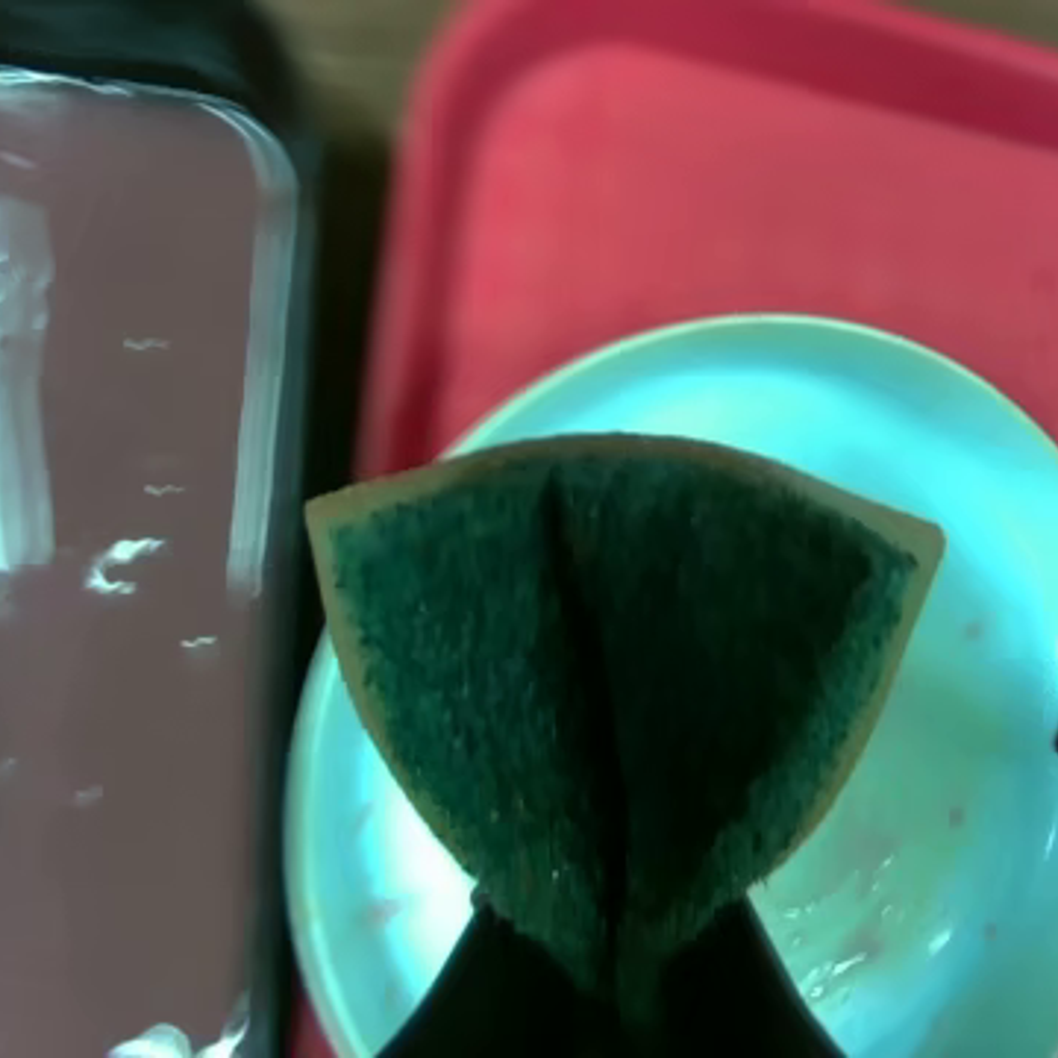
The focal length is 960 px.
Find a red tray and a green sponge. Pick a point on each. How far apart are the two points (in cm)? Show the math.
Red tray: pixel (689, 160), depth: about 20.5 cm
Green sponge: pixel (624, 603), depth: about 7.7 cm
Gap across the image: about 8.7 cm
Depth gap = 20.5 - 7.7 = 12.8 cm
Straight-line distance = sqrt(gap across the image^2 + depth gap^2) = sqrt(8.7^2 + 12.8^2) = 15.5 cm
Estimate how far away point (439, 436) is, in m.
0.193
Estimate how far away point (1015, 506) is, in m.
0.215
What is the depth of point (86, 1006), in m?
0.180
